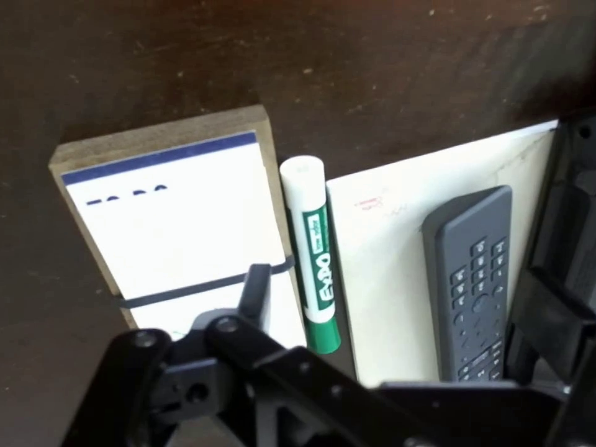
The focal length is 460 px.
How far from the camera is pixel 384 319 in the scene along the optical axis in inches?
10.48

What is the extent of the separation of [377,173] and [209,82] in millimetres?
88

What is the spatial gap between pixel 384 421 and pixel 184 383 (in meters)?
0.056

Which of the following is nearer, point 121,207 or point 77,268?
point 121,207

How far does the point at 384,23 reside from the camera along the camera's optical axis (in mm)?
181

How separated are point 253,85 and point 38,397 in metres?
0.204

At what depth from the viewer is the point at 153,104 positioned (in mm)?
178

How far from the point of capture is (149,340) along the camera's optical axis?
4.16 inches

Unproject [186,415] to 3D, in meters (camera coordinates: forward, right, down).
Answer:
(0.115, -0.028, 0.048)

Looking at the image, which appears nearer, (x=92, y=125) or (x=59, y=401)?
(x=92, y=125)

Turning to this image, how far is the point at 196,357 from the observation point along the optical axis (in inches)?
4.40

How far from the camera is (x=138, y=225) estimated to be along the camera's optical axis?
17.9cm

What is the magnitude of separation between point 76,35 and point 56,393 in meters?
0.191

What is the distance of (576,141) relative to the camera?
0.675ft

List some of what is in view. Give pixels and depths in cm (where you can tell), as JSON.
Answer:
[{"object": "dark grey remote control", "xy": [473, 292], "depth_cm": 23.0}, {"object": "cream sheet", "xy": [383, 267], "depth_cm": 24.3}, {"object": "Expo marker", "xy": [311, 248], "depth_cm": 20.7}, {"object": "dark band", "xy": [184, 289]}, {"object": "white notepad", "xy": [184, 236], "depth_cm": 18.7}, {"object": "wooden block", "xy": [159, 141], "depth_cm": 17.0}]

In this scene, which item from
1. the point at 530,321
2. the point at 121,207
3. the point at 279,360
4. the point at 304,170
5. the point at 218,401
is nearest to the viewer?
the point at 279,360

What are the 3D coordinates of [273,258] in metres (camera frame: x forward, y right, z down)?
(0.205, -0.011, 0.016)

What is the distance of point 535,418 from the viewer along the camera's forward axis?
0.280 ft
